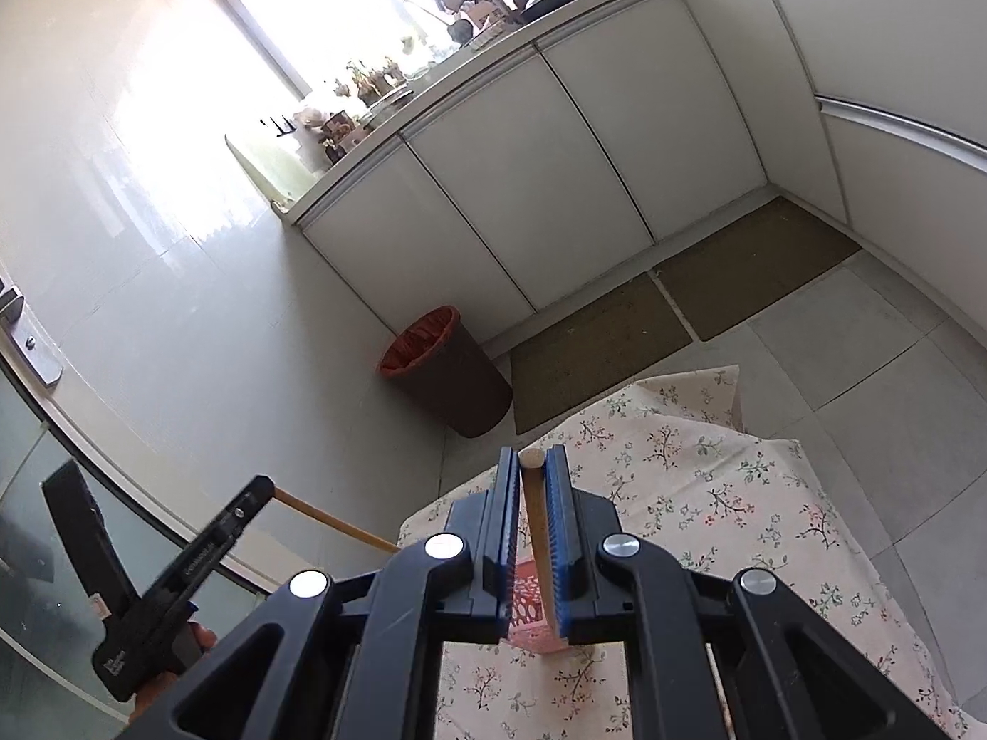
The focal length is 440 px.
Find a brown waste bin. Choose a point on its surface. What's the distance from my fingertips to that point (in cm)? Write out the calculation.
Where the fingertips would meet: at (536, 475), depth ≈ 12.9 cm
Brown waste bin: at (435, 360), depth ≈ 103.2 cm
Forward = object depth − fingertip depth = 103.2 − 12.9 = 90.3 cm
Right of the fingertips ≈ -23.4 cm
Down from the fingertips ≈ -2.2 cm
Total distance = √(forward² + right² + down²) = √(90.3² + (-23.4)² + (-2.2)²) = 93.3 cm
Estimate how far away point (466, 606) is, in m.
0.066
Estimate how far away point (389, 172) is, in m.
1.019
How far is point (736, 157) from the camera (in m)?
1.044
